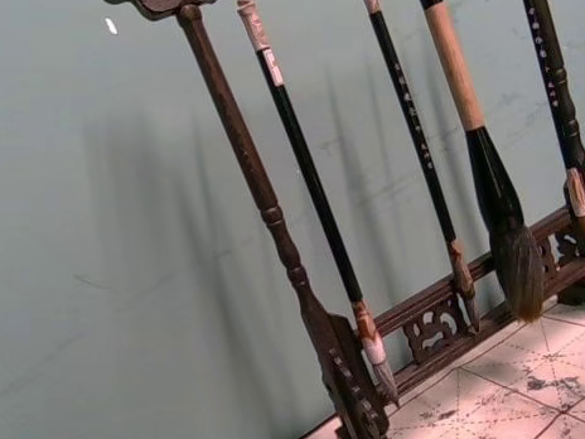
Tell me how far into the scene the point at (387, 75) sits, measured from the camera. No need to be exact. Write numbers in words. forty-one centimetres
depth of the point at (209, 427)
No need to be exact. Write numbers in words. forty centimetres
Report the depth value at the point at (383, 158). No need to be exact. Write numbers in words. forty-two centimetres
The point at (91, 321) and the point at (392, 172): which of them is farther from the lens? the point at (392, 172)
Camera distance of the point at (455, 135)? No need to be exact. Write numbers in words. forty-four centimetres
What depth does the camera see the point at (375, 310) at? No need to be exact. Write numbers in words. forty-three centimetres
